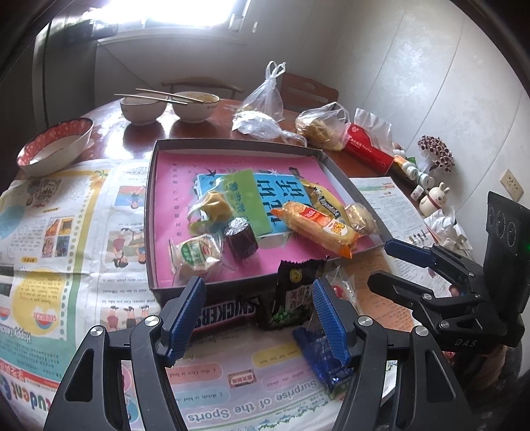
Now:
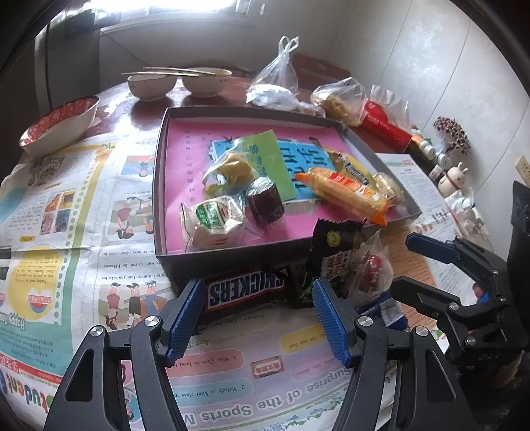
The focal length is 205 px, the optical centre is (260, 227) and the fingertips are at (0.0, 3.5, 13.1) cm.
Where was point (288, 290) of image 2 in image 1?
[259, 316]
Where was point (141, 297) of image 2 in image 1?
[136, 319]
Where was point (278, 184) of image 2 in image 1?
[254, 221]
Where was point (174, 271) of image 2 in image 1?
[164, 299]
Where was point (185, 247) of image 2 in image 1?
[172, 278]
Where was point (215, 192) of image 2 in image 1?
[199, 228]
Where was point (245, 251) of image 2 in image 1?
[221, 285]
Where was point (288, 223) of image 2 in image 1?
[262, 257]
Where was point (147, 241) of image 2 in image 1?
[140, 270]
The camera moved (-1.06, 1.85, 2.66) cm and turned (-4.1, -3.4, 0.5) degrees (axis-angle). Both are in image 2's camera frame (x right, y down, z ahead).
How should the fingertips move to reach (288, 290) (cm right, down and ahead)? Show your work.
In image 1: (259, 316)
Lens distortion: too large to triangulate
Depth by eye ≈ 14.1 cm
Right of the camera ≈ 2.0 cm
Down from the camera ≈ 4.6 cm
From the fingertips = (right, down, depth) − fingertips = (2.0, 4.6, 14.1) − (0.0, 3.5, 13.1) = (2.0, 1.1, 1.0) cm
Is that point where the fingertips would close? maybe
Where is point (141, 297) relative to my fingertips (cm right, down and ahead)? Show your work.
In image 1: (136, 319)
Lens distortion: too large to triangulate
Depth by eye ≈ 12.3 cm
Right of the camera ≈ -8.6 cm
Down from the camera ≈ 5.1 cm
From the fingertips = (right, down, depth) − fingertips = (-8.6, 5.1, 12.3) − (0.0, 3.5, 13.1) = (-8.6, 1.6, -0.8) cm
Is that point where the fingertips would close? no
